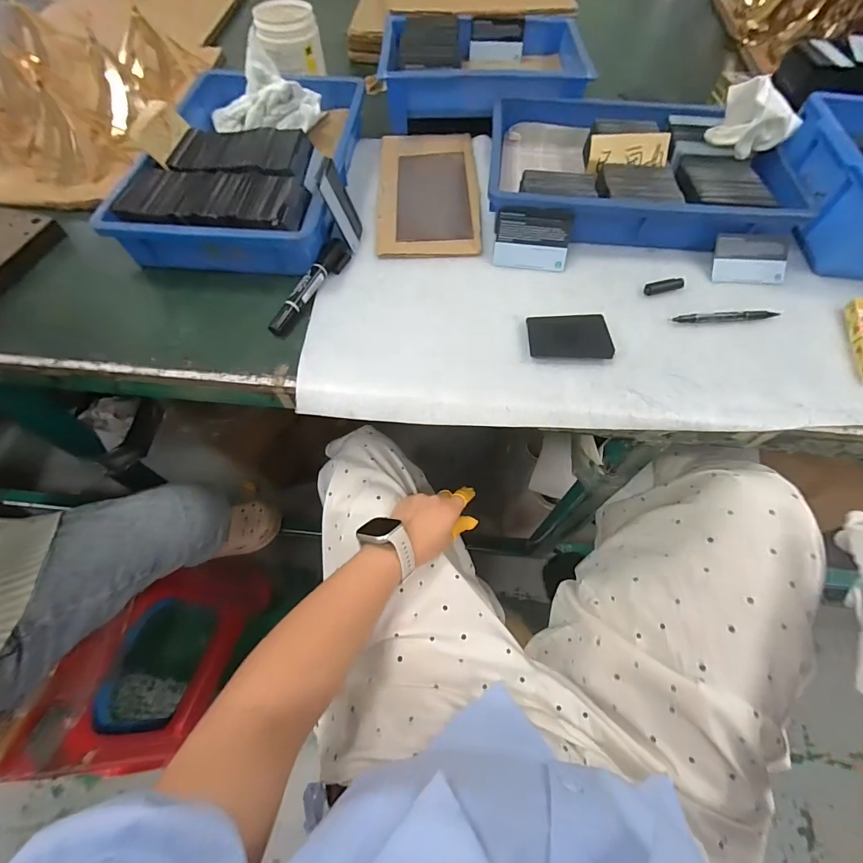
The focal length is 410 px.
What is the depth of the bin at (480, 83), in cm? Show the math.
Edges: (377, 73), (595, 69)
Physical size parallel to the image plane ≈ 34.2 cm
Apparent size = sqrt((595 - 377)^2 + (73 - 69)^2) = 218 px
Depth = focal length * physical size / apparent size = 410 * 34.2 / 218 = 64.3 cm
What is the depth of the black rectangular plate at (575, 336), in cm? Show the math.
Edges: (527, 339), (610, 336)
Physical size parallel to the image plane ≈ 8.9 cm
Apparent size = sqrt((610 - 527)^2 + (339 - 336)^2) = 83 px
Depth = focal length * physical size / apparent size = 410 * 8.9 / 83 = 44.0 cm
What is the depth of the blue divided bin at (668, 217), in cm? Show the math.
Edges: (489, 168), (801, 186)
Physical size parallel to the image plane ≈ 40.2 cm
Apparent size = sqrt((801 - 489)^2 + (186 - 168)^2) = 313 px
Depth = focal length * physical size / apparent size = 410 * 40.2 / 313 = 52.7 cm
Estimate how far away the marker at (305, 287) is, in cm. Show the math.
Edges: (345, 242), (273, 335)
Physical size parallel to the image plane ≈ 13.4 cm
Apparent size = sqrt((345 - 273)^2 + (335 - 242)^2) = 118 px
Depth = focal length * physical size / apparent size = 410 * 13.4 / 118 = 46.6 cm
